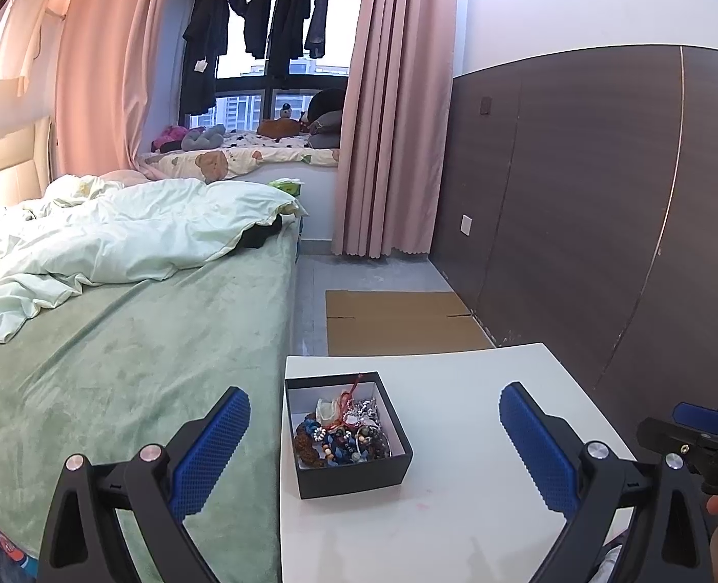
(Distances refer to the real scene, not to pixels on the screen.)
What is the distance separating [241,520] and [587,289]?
96.4 cm

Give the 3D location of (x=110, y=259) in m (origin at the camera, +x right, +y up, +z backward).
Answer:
(-0.576, 0.074, -0.559)

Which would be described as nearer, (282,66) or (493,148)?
(493,148)

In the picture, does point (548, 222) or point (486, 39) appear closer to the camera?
point (548, 222)

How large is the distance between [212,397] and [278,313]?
9.22 inches

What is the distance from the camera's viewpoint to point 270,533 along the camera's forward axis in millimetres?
220

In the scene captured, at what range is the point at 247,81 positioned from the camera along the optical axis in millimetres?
2154

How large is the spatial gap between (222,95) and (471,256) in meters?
2.44

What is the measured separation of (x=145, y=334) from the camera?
0.45m

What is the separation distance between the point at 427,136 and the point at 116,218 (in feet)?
5.10

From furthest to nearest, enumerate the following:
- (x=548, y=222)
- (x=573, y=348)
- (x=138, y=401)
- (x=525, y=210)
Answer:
(x=525, y=210) → (x=548, y=222) → (x=573, y=348) → (x=138, y=401)

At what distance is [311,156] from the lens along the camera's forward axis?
1.68 metres

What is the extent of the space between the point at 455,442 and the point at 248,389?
0.27 metres

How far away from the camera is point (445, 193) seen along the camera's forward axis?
1745 millimetres

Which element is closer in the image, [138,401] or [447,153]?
[138,401]

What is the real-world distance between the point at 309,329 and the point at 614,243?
113.9cm

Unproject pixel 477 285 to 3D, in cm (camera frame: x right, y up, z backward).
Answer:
(55.8, 2.9, -141.2)

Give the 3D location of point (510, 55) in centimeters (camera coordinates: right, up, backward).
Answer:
(67.6, 109.8, -101.8)

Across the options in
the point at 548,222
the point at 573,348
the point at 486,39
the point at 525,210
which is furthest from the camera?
the point at 486,39

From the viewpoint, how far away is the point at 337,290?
5.204ft

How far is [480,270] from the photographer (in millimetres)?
1381

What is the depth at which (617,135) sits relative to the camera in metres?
0.56

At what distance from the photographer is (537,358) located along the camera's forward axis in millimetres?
469
